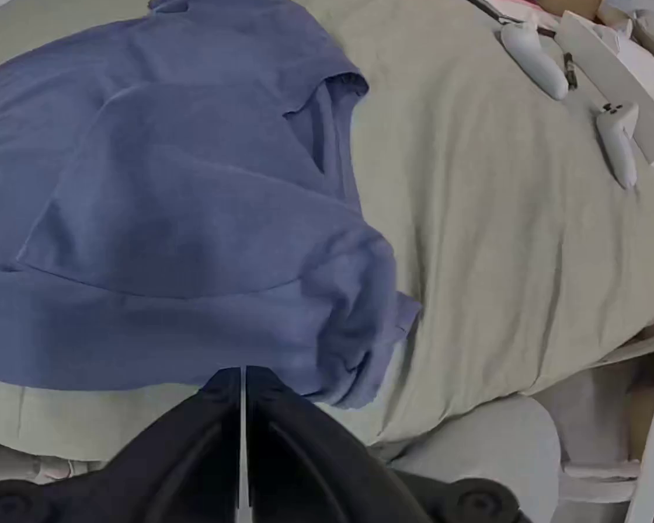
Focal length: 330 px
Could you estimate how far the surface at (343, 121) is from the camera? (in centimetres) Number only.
24
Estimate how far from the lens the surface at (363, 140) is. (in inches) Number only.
10
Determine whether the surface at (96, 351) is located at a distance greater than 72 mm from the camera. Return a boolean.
true
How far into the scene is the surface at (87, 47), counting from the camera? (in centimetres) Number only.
26
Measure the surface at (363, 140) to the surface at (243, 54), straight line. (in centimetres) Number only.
16
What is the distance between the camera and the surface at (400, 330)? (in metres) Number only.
0.18
